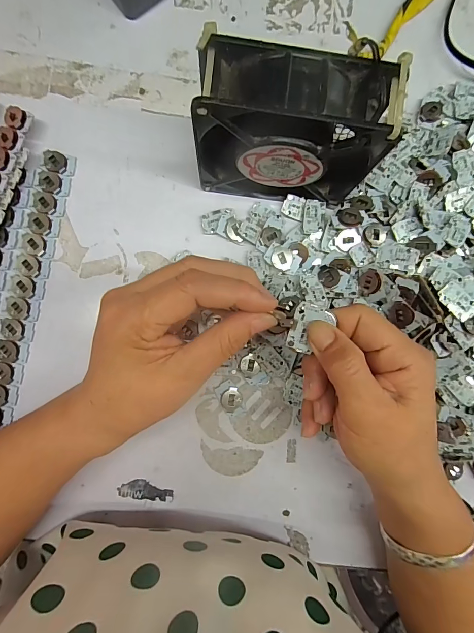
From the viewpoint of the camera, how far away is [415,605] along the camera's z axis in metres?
0.250

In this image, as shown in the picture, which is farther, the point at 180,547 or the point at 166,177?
the point at 166,177

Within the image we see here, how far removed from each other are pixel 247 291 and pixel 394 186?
0.208 m

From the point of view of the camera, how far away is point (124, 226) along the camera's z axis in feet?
0.963

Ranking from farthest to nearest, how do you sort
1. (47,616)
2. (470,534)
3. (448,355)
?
(448,355) > (470,534) > (47,616)

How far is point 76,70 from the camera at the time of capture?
295mm

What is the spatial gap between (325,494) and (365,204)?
0.249 metres

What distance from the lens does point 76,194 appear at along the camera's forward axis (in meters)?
0.293

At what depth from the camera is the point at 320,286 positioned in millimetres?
276

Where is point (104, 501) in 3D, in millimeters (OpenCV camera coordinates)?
(-111, 154, 285)

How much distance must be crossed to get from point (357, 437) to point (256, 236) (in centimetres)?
17.5

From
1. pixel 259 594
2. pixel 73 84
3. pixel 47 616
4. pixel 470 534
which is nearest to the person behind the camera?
pixel 47 616

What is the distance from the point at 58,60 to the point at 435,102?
0.332 meters

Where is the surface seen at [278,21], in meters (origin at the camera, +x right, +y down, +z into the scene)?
(0.037, -0.265, 0.307)

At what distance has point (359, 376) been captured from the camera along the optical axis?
18.3cm

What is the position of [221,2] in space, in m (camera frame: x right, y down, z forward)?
(-0.014, -0.279, 0.304)

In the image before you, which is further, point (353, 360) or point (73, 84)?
point (73, 84)

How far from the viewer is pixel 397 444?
0.184m

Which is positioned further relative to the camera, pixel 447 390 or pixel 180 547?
pixel 447 390

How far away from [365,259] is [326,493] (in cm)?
20.1

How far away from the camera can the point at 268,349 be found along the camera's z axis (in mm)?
276

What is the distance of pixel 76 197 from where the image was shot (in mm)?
292

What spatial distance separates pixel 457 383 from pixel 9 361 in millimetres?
364
